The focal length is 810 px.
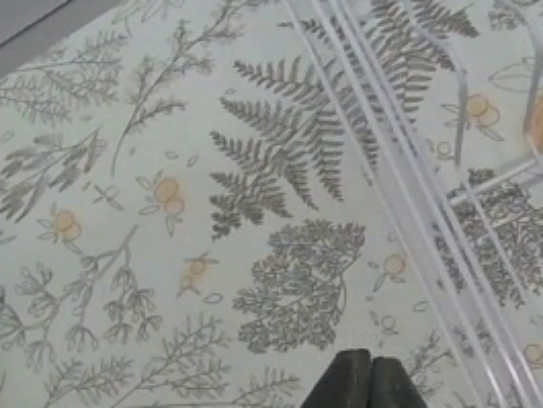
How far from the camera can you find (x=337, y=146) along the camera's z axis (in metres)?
0.38

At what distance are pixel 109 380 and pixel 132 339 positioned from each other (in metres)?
0.02

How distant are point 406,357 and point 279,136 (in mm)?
123

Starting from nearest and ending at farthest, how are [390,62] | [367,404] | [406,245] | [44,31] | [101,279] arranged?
[367,404] < [406,245] < [390,62] < [101,279] < [44,31]

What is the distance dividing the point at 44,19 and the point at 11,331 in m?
0.18

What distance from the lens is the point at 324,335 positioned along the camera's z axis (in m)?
0.36

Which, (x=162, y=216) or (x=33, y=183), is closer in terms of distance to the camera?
(x=162, y=216)

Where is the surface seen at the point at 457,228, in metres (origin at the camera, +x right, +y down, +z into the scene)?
(0.082, 0.011, 0.348)

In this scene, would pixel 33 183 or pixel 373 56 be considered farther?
pixel 33 183

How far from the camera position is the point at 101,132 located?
1.407ft

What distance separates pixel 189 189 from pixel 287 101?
0.06 meters

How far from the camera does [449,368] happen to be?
0.34 m

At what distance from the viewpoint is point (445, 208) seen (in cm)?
35.2

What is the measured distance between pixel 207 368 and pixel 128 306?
0.173 feet

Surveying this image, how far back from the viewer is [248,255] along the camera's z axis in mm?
382

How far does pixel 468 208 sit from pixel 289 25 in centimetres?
13.0

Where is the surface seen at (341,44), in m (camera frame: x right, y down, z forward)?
(0.034, -0.076, 0.391)

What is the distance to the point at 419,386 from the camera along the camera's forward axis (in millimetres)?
338

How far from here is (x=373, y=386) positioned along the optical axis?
0.12 metres

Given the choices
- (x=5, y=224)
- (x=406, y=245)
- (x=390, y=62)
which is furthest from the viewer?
(x=5, y=224)

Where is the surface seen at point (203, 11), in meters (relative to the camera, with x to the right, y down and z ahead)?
(-0.033, -0.097, 0.425)

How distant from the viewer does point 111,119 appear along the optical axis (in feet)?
1.41

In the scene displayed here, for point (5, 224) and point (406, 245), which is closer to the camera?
point (406, 245)
